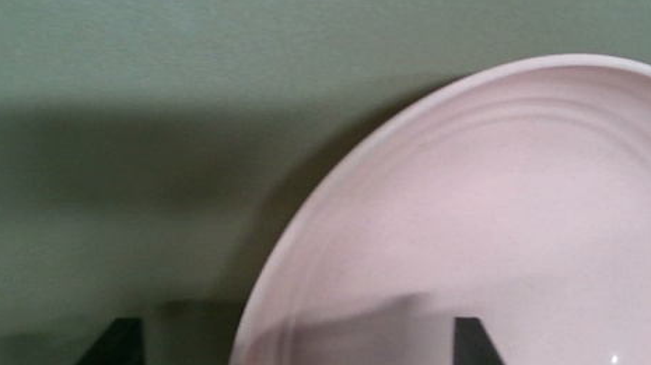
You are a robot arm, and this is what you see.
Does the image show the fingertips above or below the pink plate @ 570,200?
below
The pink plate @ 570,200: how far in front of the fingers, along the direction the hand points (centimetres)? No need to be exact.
2 centimetres
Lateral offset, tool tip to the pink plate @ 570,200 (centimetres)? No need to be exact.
right 9 centimetres
